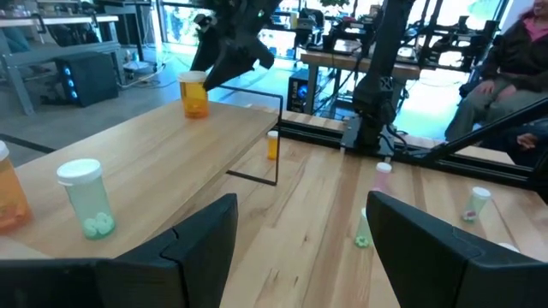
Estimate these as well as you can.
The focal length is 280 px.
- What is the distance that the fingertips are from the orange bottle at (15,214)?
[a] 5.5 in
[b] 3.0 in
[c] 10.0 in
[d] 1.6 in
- [c] 10.0 in
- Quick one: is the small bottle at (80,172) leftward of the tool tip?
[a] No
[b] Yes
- [b] Yes
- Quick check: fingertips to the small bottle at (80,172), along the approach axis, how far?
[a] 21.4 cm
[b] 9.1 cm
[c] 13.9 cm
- [b] 9.1 cm
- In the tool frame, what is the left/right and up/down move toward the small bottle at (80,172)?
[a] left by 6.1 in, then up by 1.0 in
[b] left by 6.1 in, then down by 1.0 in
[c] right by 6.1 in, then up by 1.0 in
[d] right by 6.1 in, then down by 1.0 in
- [b] left by 6.1 in, then down by 1.0 in
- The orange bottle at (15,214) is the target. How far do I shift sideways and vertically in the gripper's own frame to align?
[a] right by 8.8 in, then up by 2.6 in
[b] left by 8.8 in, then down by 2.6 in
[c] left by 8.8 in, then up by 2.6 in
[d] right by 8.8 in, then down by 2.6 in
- [b] left by 8.8 in, then down by 2.6 in
